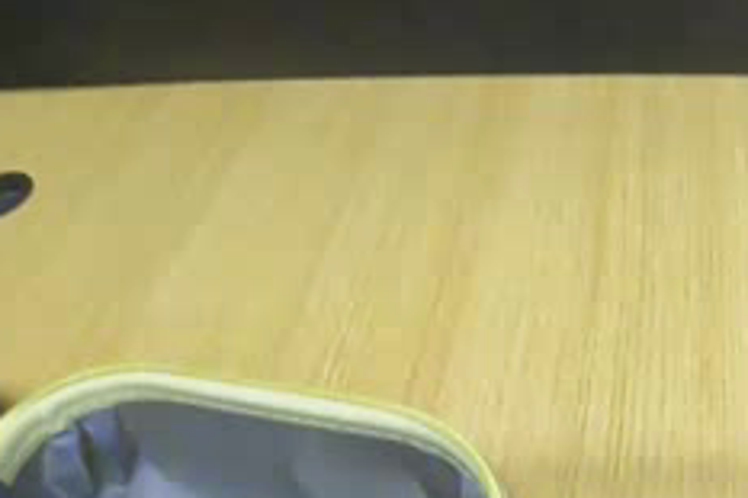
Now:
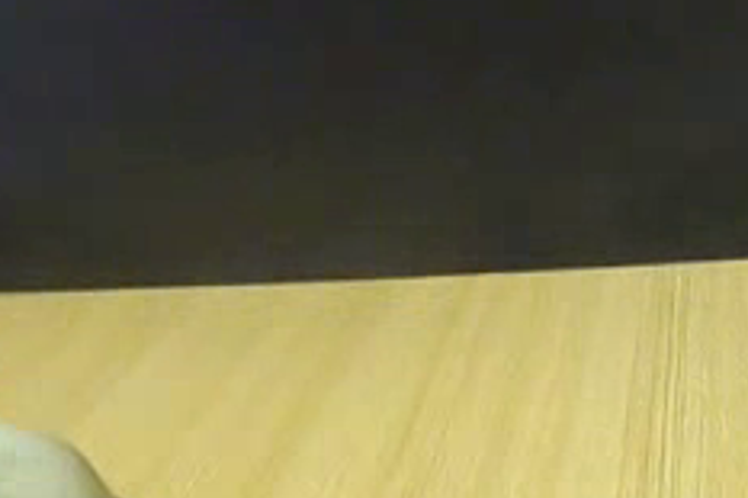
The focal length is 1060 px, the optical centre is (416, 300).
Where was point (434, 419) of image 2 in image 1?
[636, 246]
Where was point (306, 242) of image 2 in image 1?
[445, 37]
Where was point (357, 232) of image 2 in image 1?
[509, 28]
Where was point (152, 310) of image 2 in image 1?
[243, 111]
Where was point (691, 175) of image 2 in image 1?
out of view
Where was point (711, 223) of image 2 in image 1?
out of view
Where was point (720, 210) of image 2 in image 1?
out of view
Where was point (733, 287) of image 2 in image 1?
out of view
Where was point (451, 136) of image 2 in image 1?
out of view
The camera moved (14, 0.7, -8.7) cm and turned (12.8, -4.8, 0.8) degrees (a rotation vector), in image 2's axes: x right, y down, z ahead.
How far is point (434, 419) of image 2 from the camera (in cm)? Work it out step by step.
Match in image 1: (636, 246)
Lens distortion: too large to triangulate
Depth: about 58.2 cm
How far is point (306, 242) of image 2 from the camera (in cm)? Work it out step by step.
Match in image 1: (445, 37)
Lens distortion: too large to triangulate
Depth: about 70.5 cm
